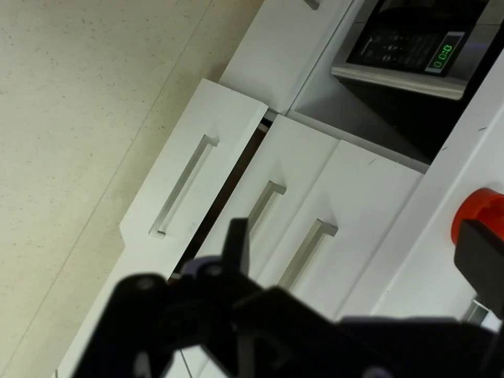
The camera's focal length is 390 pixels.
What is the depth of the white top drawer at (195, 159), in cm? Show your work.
Actual size: about 42.2 cm
Edge pixels: (143, 249), (236, 92)
Size in the image = sqrt((236 - 143)^2 + (249 - 92)^2) = 182 px
Depth = focal length * actual size / size in the image = 390 * 42.2 / 182 = 90.4 cm
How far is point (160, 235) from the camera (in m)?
0.812
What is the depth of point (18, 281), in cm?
111.0
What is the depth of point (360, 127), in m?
0.867
